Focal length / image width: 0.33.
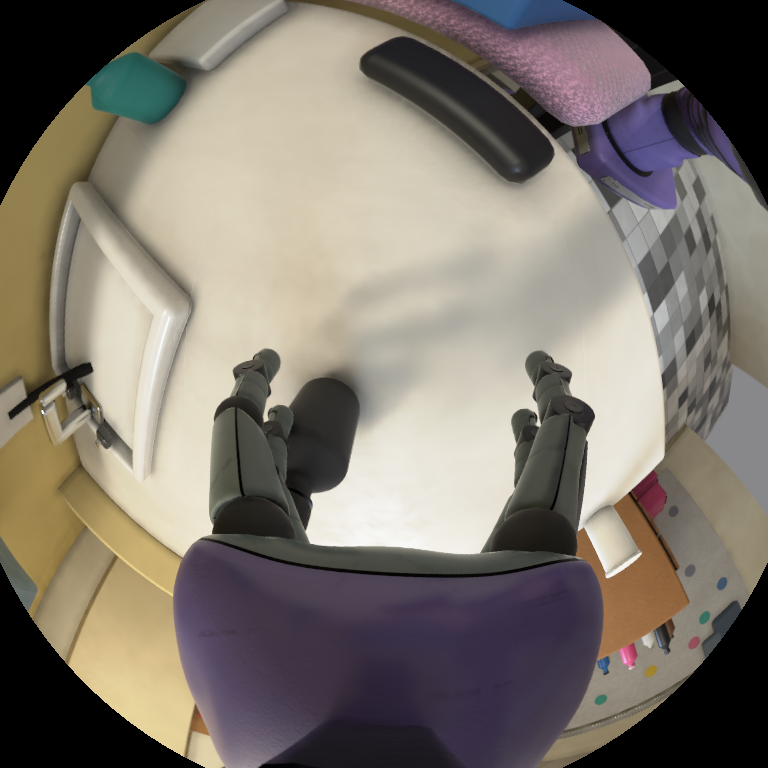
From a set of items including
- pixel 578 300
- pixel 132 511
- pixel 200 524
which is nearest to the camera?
pixel 578 300

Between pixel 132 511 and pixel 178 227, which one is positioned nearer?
pixel 178 227

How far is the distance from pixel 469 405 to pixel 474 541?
0.270 m

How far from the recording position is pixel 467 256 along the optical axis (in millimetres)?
172

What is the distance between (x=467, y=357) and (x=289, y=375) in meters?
0.158

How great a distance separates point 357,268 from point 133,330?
0.279m

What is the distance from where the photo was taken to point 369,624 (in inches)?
0.77

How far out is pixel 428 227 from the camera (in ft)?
0.537

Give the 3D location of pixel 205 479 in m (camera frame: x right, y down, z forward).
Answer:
(-0.273, 0.146, 0.305)

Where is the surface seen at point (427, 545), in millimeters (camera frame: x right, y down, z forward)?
(69, 256, 345)

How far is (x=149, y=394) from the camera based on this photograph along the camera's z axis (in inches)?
8.06

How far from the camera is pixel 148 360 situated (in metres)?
0.181

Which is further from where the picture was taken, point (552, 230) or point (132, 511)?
point (132, 511)

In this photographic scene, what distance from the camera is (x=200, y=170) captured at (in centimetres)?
13.2

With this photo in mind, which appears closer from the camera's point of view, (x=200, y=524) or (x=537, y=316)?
(x=537, y=316)

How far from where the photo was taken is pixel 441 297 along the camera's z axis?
0.187m

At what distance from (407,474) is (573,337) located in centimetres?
22.5

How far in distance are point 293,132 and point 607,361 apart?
0.370m

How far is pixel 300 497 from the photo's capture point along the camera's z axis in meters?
0.125

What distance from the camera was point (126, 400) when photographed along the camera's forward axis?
0.241 m

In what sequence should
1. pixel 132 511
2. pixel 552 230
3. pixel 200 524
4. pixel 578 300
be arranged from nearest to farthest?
pixel 552 230, pixel 578 300, pixel 200 524, pixel 132 511

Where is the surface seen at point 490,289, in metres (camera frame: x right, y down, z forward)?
(0.085, -0.075, 0.182)

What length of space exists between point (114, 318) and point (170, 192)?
176mm
